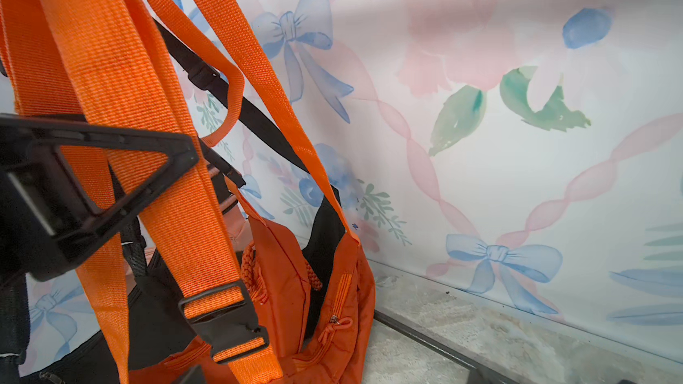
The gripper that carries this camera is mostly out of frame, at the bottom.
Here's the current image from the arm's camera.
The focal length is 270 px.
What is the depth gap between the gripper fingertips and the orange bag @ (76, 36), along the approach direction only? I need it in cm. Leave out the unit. 9.0
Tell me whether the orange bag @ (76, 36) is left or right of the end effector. left
